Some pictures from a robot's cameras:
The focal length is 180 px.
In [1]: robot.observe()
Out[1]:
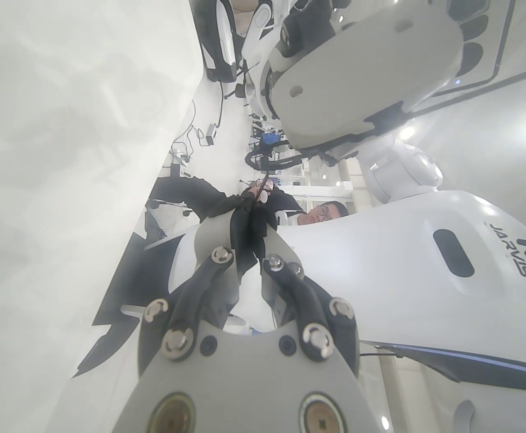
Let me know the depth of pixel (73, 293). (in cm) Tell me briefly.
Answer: 21.5 cm or so.
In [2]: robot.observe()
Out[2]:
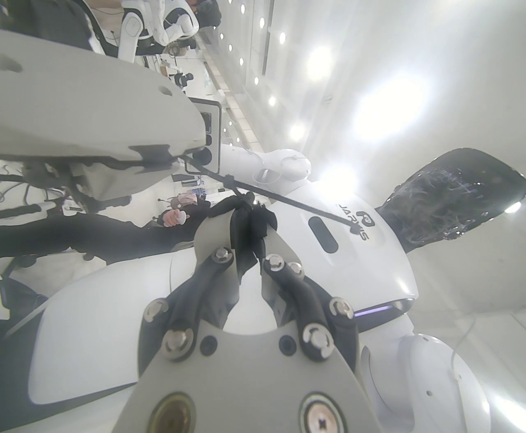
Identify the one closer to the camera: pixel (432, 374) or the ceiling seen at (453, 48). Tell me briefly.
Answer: Should be pixel (432, 374).
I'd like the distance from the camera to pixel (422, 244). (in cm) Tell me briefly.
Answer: 40.3 cm from the camera.
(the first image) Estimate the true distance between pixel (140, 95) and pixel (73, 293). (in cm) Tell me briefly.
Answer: Around 30.1 cm.
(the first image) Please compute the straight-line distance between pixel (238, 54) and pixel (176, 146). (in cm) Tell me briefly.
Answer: Roughly 160.4 cm.
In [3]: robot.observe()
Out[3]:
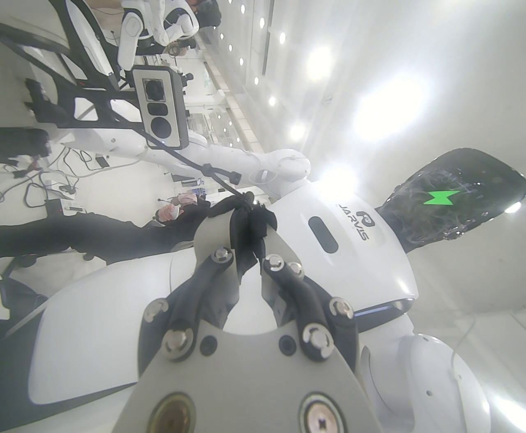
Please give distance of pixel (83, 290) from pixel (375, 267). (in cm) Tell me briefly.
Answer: It's about 47.0 cm.
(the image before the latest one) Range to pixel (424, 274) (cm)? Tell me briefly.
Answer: Pixel (424, 274) sits about 306.0 cm away.
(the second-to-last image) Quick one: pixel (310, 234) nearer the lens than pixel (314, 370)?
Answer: No.
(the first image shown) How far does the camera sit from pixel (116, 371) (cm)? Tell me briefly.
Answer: Somewhere near 103.3 cm.
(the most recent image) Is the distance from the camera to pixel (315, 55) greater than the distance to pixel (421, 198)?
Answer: Yes.
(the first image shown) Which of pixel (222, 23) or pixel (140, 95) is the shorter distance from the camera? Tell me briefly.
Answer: Pixel (140, 95) is the nearer one.
